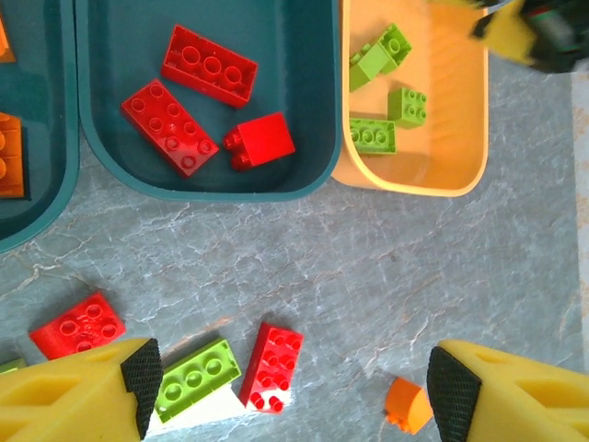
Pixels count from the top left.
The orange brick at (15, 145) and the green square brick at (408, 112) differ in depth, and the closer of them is the orange brick.
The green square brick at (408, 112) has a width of 36 mm.
